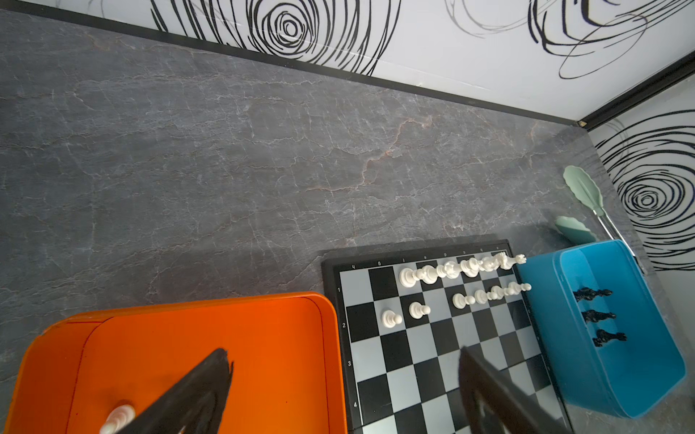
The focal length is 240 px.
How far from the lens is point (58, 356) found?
0.15 meters

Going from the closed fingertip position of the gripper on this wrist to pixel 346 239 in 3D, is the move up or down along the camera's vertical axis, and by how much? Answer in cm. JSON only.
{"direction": "up", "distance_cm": 3.1}

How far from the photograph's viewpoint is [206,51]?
30.0 cm

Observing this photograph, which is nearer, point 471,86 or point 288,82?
point 288,82

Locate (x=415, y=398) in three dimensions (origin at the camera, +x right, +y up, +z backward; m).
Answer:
(0.068, -0.162, -0.237)

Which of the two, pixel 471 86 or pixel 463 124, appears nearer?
pixel 463 124

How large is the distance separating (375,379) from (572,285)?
37.8 centimetres

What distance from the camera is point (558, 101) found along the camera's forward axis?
0.55 metres

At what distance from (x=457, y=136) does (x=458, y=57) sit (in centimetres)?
12.8

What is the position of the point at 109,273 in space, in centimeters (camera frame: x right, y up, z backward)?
(-19.6, -4.1, -20.2)

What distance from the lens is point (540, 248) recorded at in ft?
1.31

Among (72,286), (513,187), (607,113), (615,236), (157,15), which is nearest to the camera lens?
(72,286)

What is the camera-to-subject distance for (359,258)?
0.26 m

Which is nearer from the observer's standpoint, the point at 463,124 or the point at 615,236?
the point at 463,124

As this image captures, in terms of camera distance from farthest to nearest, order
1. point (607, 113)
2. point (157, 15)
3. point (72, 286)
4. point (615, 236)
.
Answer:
1. point (607, 113)
2. point (615, 236)
3. point (157, 15)
4. point (72, 286)

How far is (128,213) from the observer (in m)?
0.22

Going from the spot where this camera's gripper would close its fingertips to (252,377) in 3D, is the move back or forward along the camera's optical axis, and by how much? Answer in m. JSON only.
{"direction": "forward", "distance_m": 0.115}

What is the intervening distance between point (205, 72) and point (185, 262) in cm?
21.4

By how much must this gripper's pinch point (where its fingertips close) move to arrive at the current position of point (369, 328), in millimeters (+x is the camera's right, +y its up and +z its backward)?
(25, -50, -149)

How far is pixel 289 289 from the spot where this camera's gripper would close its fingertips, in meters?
0.16

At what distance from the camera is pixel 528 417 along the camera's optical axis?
0.199ft

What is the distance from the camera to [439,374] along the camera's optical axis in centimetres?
25.3

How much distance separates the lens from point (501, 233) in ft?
1.24

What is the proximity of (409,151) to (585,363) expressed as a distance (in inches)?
12.89

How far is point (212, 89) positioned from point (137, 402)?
29.2 cm

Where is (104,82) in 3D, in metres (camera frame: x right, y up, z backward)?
(-0.247, 0.132, -0.248)

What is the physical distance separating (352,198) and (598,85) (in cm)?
63.7
